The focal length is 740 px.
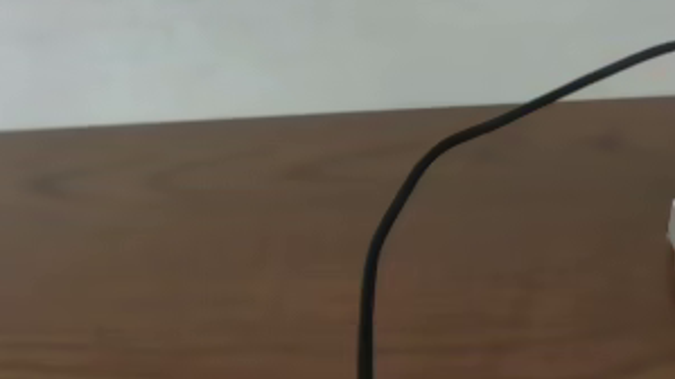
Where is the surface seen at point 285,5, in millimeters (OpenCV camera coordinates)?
(-39, -147, 608)

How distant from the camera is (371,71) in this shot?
0.626m

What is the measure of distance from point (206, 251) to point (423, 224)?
137 millimetres

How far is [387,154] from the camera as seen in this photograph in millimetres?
559

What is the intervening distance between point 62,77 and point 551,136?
412 mm

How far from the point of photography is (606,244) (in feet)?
1.355

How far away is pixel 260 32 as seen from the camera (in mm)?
621

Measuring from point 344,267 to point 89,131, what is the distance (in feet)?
1.129

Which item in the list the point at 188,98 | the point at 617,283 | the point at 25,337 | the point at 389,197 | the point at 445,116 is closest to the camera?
the point at 617,283

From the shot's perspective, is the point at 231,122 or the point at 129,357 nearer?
the point at 129,357

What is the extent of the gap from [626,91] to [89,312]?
0.443 metres

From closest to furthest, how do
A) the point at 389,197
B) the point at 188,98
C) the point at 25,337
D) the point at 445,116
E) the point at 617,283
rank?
the point at 617,283 → the point at 25,337 → the point at 389,197 → the point at 445,116 → the point at 188,98

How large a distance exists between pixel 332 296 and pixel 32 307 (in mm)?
179

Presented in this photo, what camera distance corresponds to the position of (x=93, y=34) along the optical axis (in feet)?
2.088

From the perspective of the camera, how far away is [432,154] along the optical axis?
54.0 cm

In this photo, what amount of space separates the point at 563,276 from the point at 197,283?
21.3 cm

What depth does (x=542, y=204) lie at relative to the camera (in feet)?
1.525

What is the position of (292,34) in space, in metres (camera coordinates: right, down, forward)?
(-0.034, -0.126, 0.619)

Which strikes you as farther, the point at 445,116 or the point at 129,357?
the point at 445,116

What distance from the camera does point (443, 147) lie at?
54.7 cm

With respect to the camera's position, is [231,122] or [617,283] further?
[231,122]

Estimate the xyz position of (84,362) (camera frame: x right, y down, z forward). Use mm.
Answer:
(-129, 90, 398)

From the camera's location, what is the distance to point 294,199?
0.518m
